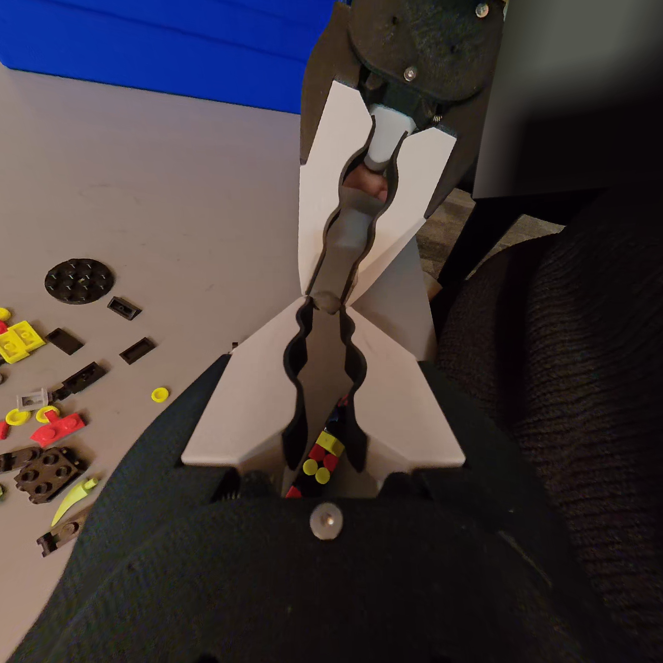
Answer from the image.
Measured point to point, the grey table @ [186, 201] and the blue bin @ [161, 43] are 14.7 centimetres apart.
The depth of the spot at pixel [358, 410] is 7.6 centimetres.
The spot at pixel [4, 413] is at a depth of 13.2 centimetres.
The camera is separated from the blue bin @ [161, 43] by 23.8 centimetres.
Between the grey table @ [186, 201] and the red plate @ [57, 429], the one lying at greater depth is the grey table.
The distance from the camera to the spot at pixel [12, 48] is 21.9 centimetres.
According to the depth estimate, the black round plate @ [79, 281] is 16.8 centimetres from the camera.
